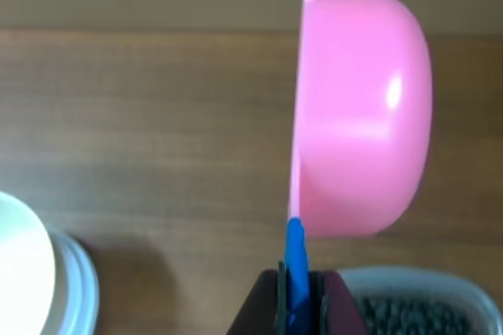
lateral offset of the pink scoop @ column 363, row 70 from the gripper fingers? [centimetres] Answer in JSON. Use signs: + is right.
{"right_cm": 1.4}
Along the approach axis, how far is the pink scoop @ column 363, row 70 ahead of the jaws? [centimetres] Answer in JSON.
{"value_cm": 3.3}
